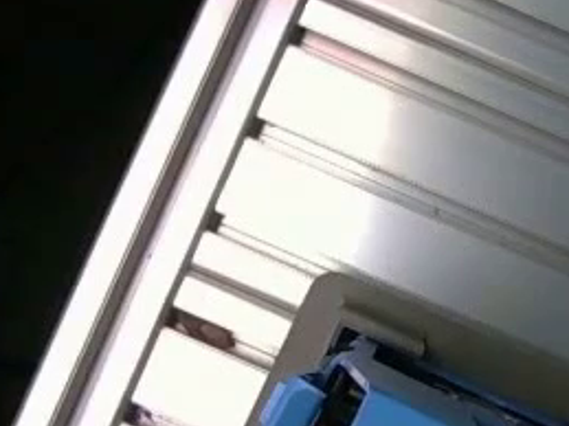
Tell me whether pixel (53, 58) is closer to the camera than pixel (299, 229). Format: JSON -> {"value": false}
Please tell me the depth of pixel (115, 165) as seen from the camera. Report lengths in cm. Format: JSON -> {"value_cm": 118.2}
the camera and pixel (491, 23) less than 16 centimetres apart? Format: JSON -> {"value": false}
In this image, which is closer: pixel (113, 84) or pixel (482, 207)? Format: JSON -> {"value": "pixel (482, 207)"}
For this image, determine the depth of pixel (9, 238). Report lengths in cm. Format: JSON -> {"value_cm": 119.3}
